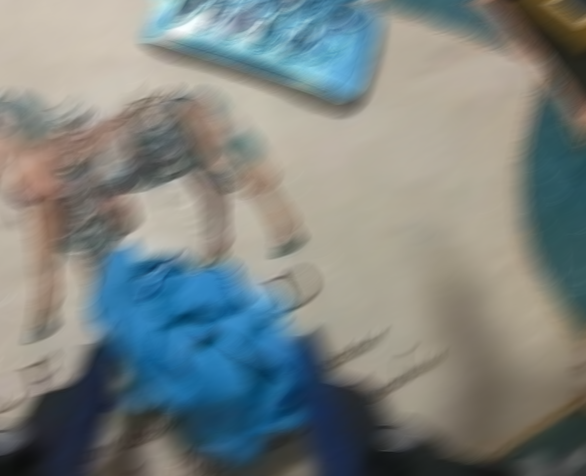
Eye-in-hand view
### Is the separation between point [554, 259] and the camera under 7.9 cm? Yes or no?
No.

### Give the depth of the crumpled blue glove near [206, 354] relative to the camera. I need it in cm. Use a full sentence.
The crumpled blue glove near [206, 354] appears at a camera distance of 10.5 cm.

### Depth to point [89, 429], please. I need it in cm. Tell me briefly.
Point [89, 429] has a depth from the camera of 8.2 cm.

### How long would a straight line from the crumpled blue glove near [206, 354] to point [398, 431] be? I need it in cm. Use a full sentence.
Point [398, 431] lies at a distance from the crumpled blue glove near [206, 354] of about 4.8 cm.

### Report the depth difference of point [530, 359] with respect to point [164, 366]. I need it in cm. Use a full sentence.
Along the optical axis, point [530, 359] lies beyond point [164, 366] by 4.9 cm.

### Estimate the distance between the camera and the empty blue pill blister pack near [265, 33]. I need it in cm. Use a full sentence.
Looking through the camera, the empty blue pill blister pack near [265, 33] is about 18.7 cm away.

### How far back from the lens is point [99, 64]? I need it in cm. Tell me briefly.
The depth of point [99, 64] is 17.4 cm.

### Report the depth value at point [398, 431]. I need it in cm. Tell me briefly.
Along the camera's viewing axis, point [398, 431] is 8.1 cm out.

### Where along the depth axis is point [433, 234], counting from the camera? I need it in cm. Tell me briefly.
The distance from the camera to point [433, 234] is 17.0 cm.

